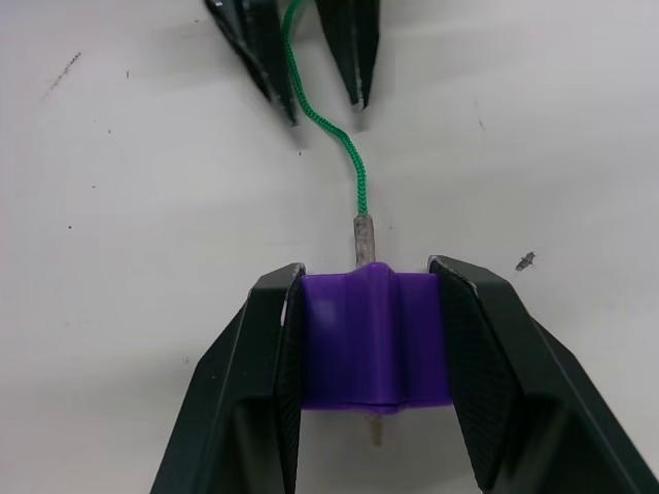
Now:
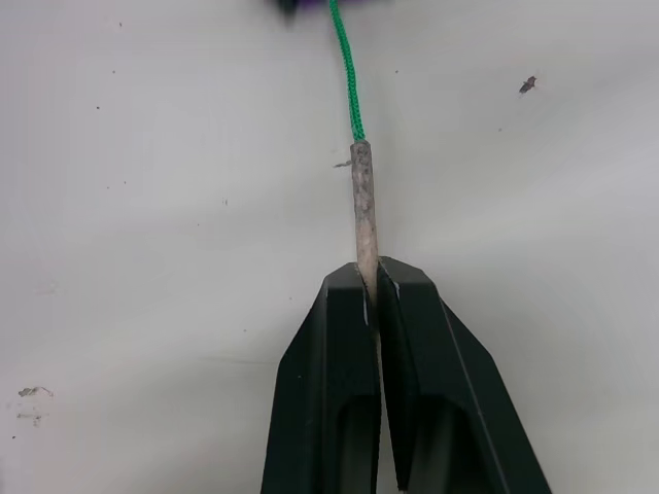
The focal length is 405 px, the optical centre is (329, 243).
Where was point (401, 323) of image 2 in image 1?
on the gripper
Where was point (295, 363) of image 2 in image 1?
on the gripper
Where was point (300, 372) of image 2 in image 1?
on the gripper
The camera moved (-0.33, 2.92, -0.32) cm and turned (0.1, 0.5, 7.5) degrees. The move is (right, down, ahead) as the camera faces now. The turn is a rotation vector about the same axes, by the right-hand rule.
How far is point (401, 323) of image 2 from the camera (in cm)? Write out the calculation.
Match in image 1: it moves with the camera, so can't triangulate
Depth ≈ 6.9 cm
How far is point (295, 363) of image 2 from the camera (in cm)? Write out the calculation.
Match in image 1: it moves with the camera, so can't triangulate
Depth ≈ 6.8 cm
